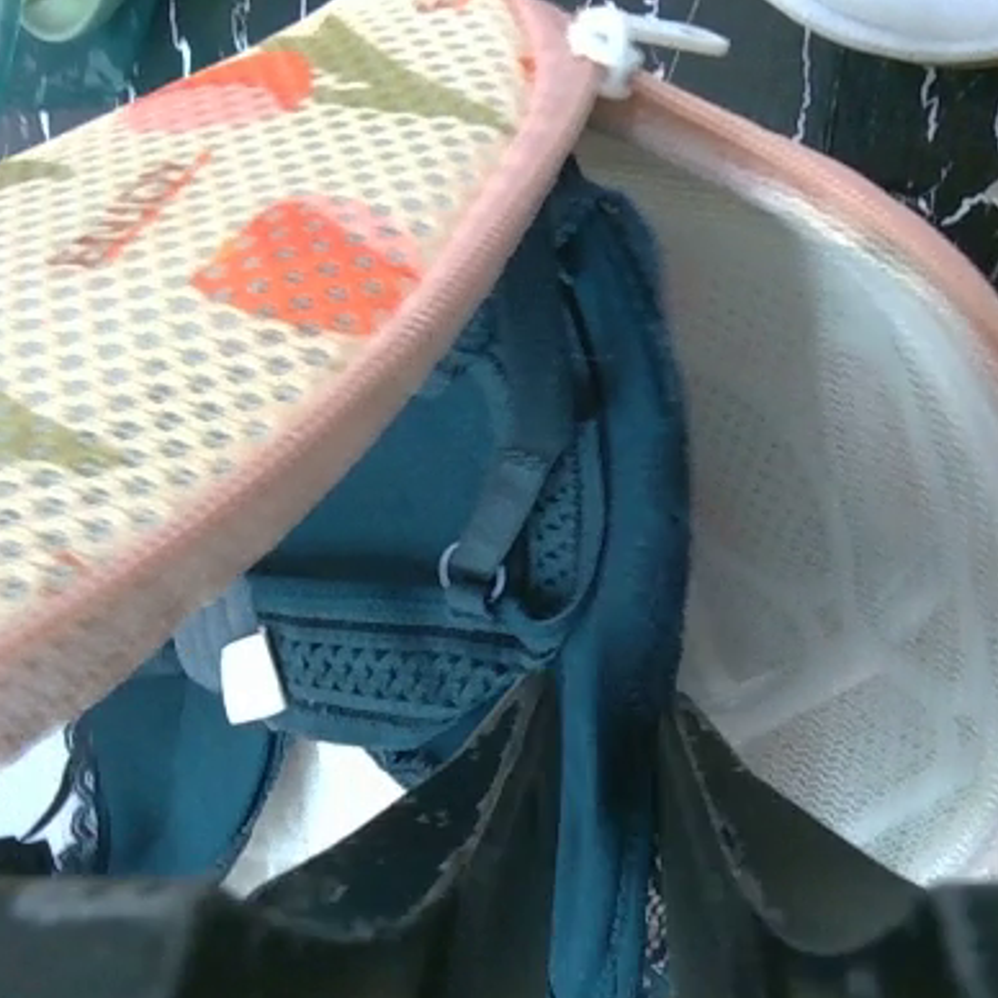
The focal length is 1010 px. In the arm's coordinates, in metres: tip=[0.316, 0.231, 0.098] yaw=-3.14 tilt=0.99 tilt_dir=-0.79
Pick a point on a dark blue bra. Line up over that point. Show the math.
Dark blue bra: at (549, 528)
Going straight down, the gripper lands at: (908, 601)
Gap right in the image ≈ 0.000 m
Gap up in the image ≈ 0.028 m
Image right, in the arm's axes = (cos(yaw), sin(yaw)) = (cos(-3.14), sin(-3.14)) = (-1.000, -0.002)
Image up, in the arm's axes = (-sin(yaw), cos(yaw)) = (0.002, -1.000)
Move = gap right × image right + gap up × image up = 0.000 × (-1.000, -0.002) + 0.028 × (0.002, -1.000) = (0.000, -0.028) m
Target = tip + move = (0.316, 0.231) + (0.000, -0.028) = (0.316, 0.203) m
Distance to move = √(0.000² + (-0.028)²) = 0.028 m
Lined up before the move (within 0.02 m)? 0.028 ≥ 0.02, so no
